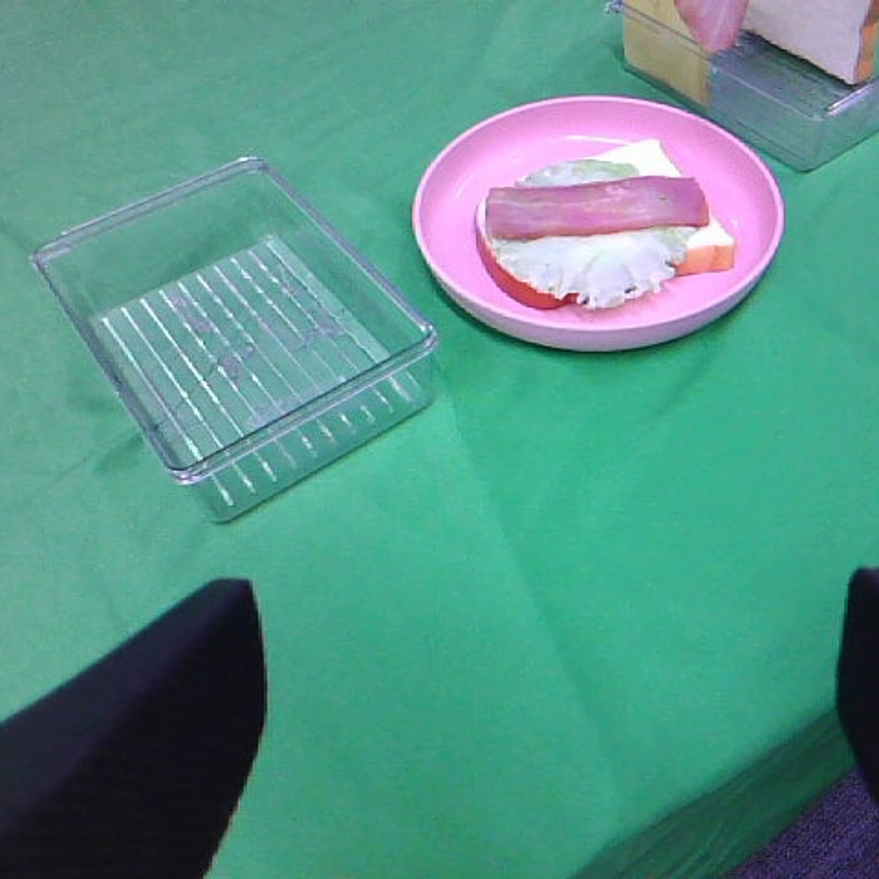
**Question:** What is the Euclidean distance from the gripper fingertips to the bacon strip at [634, 202]?
(A) 22 cm
(B) 6 cm
(C) 42 cm
(D) 11 cm
**Answer:** (C) 42 cm

